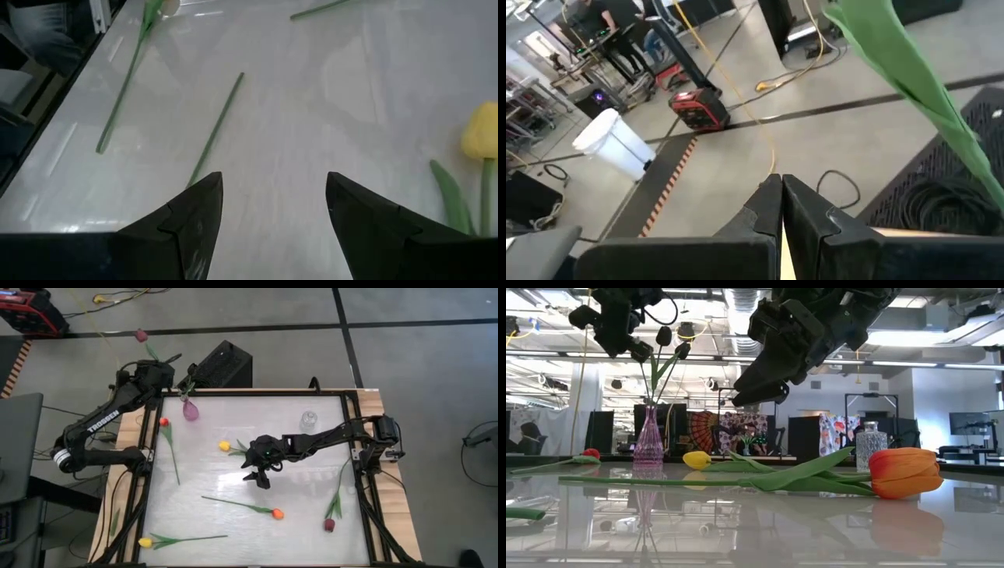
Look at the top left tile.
What move in the plane perpendicular to the gripper's axis makes the tool tip face the yellow tulip seen at (481, 130) head-on?
=> right: 0.152 metres; up: 0.002 metres
How far forward must the end effector still travel before its fingertips draw even with the yellow tulip seen at (481, 130)?
=> 0.072 metres
